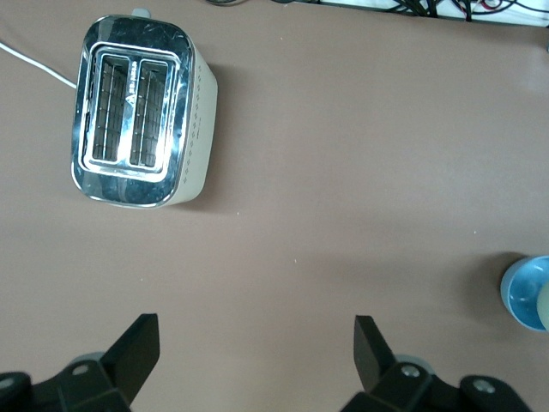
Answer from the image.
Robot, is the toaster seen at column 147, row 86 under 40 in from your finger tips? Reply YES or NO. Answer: YES
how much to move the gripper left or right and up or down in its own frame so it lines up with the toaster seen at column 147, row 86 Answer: 6.9 in to the left, 8.3 in up
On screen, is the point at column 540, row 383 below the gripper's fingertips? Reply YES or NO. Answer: YES
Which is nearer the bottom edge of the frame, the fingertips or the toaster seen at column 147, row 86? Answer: the fingertips
